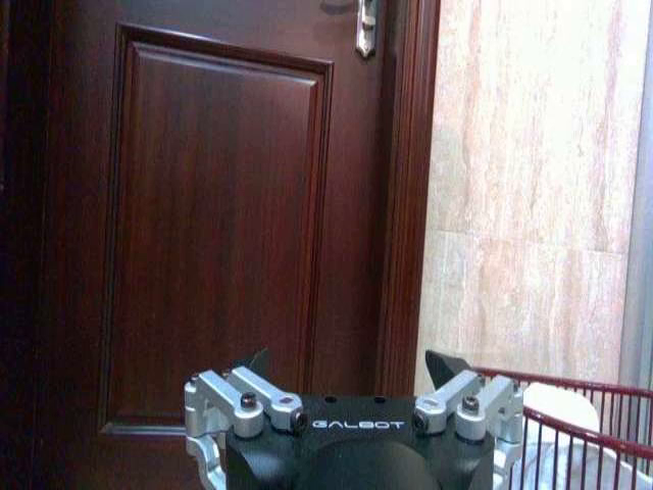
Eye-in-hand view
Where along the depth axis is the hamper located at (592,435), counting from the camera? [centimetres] 42.7
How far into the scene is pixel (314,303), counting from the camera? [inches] 28.8
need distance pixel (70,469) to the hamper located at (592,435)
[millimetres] 910
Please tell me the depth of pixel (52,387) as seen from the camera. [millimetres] 651
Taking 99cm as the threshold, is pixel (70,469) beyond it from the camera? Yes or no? no
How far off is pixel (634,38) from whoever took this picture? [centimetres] 70.5
